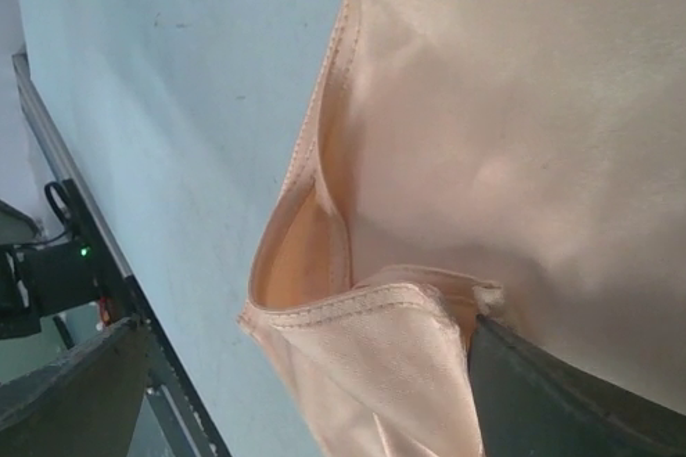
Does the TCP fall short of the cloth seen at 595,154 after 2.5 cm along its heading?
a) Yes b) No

b)

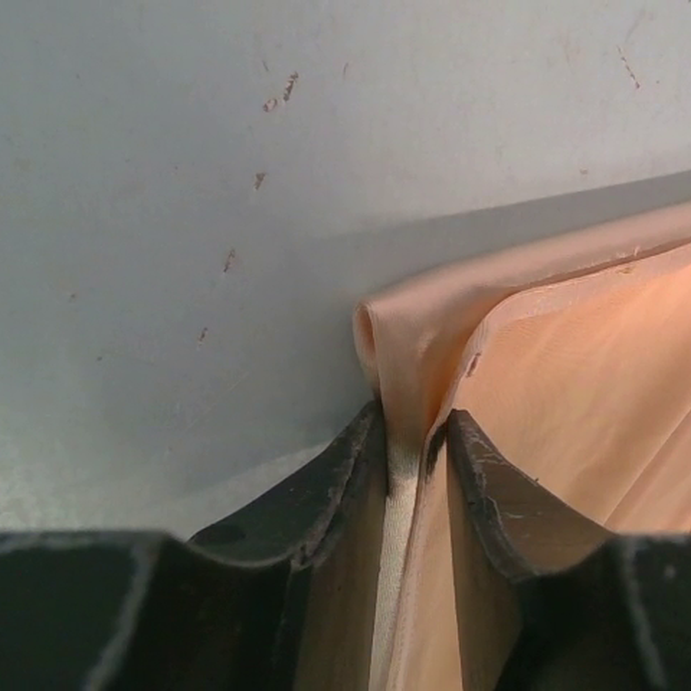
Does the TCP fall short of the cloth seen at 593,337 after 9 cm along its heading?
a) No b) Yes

a)

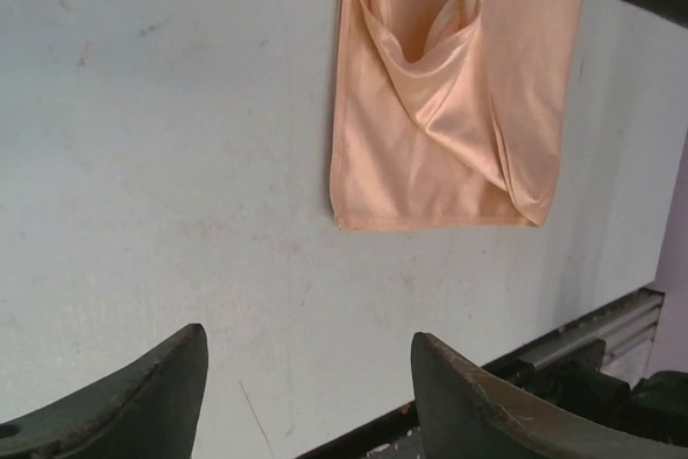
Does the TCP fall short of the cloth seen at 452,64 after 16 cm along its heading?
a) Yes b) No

a)

